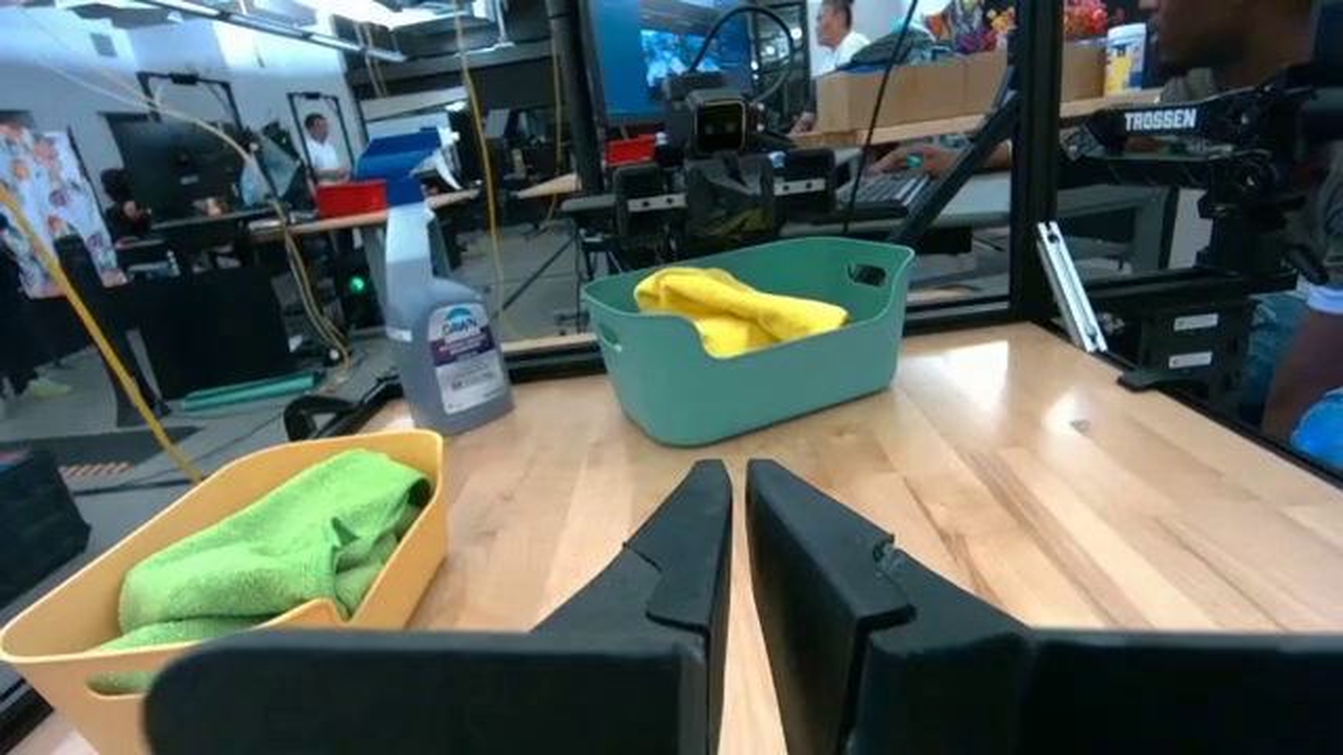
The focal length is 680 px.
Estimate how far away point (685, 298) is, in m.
0.605
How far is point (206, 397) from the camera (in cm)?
432.2
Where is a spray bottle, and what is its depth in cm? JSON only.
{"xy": [445, 347], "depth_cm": 65.3}
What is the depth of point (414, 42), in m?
5.433
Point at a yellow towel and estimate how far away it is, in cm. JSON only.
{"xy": [743, 317], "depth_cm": 59.4}
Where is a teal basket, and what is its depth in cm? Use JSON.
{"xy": [697, 397], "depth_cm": 54.4}
